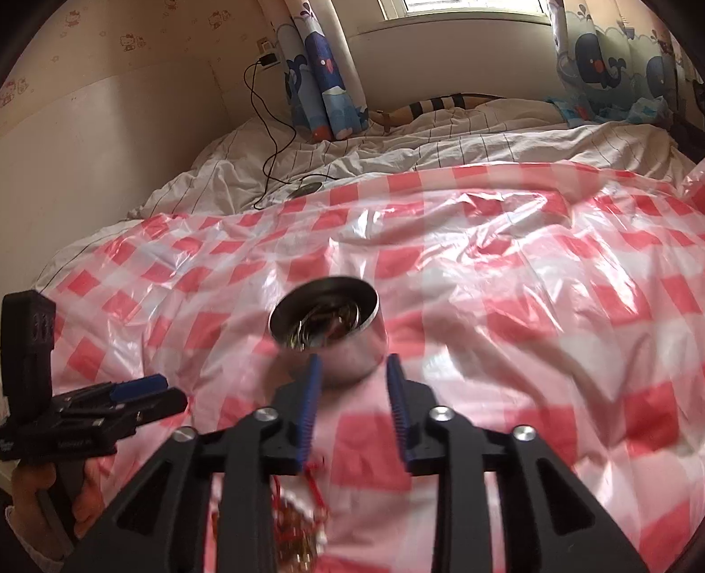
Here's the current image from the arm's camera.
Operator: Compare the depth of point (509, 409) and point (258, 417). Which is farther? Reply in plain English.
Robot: Point (509, 409) is further away.
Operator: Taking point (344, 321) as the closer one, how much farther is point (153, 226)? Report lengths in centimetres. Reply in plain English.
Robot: Around 22.3 cm deeper.
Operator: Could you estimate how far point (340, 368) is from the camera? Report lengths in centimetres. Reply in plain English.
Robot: I'd estimate 20.1 cm.
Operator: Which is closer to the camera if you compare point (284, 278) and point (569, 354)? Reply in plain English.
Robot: The closer one is point (569, 354).
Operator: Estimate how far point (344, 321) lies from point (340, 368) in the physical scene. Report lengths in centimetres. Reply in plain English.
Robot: ~5.6 cm
